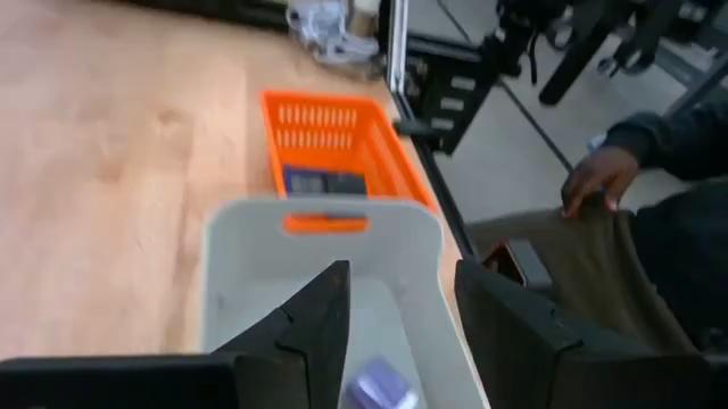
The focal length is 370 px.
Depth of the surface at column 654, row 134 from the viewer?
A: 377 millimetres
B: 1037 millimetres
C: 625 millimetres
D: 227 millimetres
C
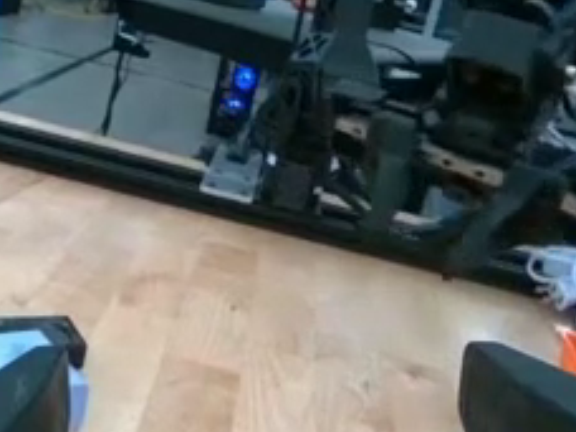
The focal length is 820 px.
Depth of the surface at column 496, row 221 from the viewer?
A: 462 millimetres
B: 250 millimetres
A
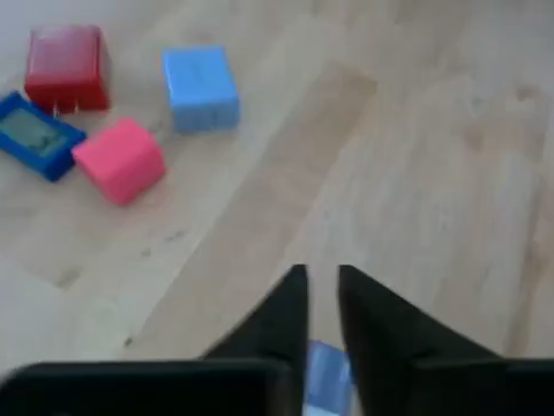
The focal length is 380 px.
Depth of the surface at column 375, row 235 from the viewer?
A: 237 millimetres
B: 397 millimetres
A
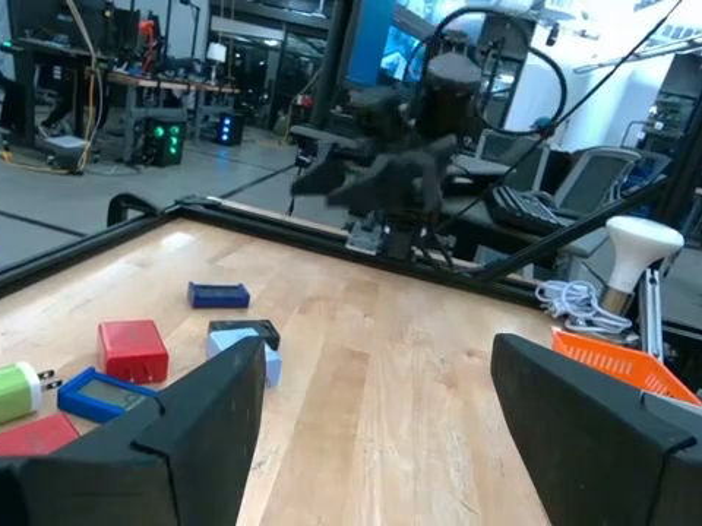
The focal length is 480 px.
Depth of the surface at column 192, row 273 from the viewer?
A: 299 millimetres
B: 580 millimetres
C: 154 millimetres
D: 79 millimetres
B
